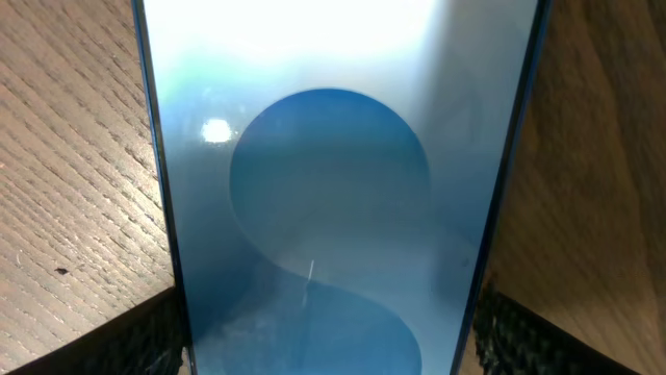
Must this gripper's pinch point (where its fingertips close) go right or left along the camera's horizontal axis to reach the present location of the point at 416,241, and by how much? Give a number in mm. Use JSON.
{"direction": "right", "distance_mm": 21}

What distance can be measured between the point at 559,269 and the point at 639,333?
37 millimetres

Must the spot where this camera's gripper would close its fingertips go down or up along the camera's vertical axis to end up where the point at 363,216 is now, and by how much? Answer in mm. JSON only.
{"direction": "up", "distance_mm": 27}

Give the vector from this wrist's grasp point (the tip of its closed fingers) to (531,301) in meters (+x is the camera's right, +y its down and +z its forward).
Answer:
(0.057, -0.001, 0.001)

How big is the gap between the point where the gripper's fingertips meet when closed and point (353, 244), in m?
0.023

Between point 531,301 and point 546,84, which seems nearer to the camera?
point 546,84

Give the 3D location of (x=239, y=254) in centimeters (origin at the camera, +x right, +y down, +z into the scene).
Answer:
(-2.4, 1.7, 8.5)

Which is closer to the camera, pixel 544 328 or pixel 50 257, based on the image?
pixel 544 328

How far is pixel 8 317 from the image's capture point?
0.101 metres

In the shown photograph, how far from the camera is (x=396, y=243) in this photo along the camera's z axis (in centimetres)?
8.4

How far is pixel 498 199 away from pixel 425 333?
0.137ft

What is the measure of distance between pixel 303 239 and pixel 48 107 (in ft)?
0.220

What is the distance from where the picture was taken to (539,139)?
8.0 cm

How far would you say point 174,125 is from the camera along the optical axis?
0.076 m

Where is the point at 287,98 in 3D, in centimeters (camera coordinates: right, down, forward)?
(-1.0, -2.0, 7.4)

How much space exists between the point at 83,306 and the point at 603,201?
146 millimetres

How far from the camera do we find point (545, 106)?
77 millimetres

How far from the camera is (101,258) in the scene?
0.304ft

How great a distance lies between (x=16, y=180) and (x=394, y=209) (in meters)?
0.095

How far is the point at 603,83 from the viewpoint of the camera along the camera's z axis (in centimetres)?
7.5

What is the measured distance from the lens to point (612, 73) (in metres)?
0.074

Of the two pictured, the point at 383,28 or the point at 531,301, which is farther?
the point at 531,301

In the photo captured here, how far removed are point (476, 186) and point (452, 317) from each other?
37 millimetres

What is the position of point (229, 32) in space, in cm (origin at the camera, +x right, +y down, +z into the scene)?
(-2.2, -3.2, 6.9)

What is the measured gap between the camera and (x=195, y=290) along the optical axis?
0.089 m
